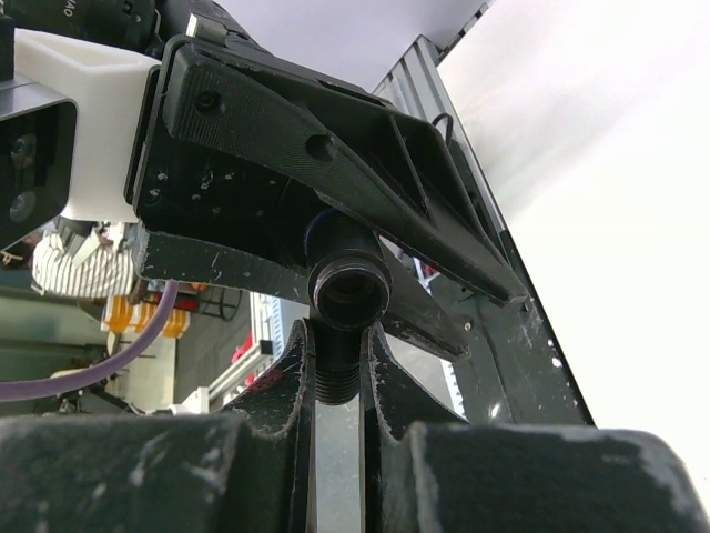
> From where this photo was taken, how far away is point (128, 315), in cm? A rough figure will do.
351 centimeters
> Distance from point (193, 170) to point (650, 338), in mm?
348 millimeters
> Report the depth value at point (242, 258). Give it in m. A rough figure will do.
0.15 meters
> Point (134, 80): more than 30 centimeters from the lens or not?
No
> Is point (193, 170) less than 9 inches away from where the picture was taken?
Yes
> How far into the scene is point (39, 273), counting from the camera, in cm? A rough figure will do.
237 centimeters
